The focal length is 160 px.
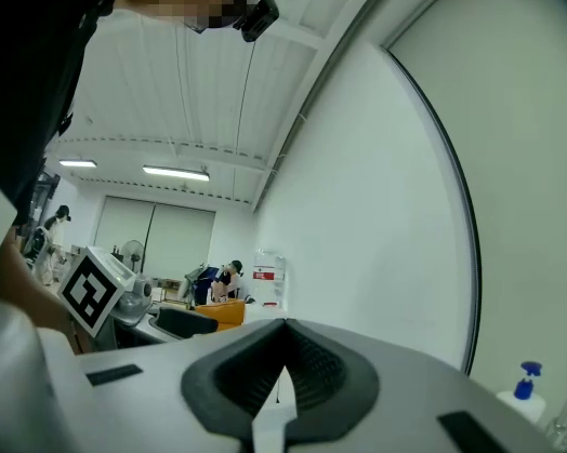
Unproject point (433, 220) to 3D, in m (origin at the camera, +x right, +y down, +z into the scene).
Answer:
(0.371, -0.024, 0.320)

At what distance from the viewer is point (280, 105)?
1599 mm

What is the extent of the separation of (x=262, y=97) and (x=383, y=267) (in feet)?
6.312

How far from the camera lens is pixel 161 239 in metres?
3.475

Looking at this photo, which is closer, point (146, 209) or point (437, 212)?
point (437, 212)

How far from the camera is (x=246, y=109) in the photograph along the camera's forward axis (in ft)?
5.487

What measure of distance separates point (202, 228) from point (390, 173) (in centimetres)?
410.4

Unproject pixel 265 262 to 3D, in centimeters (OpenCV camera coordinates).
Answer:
(-13.6, 26.9, 121.1)

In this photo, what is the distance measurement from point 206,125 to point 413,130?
7.531ft

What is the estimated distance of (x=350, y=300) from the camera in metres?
0.549

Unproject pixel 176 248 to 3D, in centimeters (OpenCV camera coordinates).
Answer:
(-258.0, 48.4, 355.1)

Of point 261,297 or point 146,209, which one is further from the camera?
point 146,209

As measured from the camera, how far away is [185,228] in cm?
370.4

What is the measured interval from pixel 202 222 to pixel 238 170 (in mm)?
1797

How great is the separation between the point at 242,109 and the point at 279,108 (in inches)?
16.58

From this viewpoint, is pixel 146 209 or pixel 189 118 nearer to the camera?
pixel 189 118

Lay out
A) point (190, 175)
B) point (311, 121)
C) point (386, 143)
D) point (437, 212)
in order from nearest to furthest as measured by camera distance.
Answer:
1. point (437, 212)
2. point (386, 143)
3. point (311, 121)
4. point (190, 175)

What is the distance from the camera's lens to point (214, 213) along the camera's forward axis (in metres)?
4.011

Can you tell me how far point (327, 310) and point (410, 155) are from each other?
2.255 ft

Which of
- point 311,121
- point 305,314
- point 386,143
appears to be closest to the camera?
point 386,143

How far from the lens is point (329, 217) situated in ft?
2.677

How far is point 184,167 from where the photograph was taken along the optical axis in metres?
2.776

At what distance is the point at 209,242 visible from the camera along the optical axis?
3.818 meters
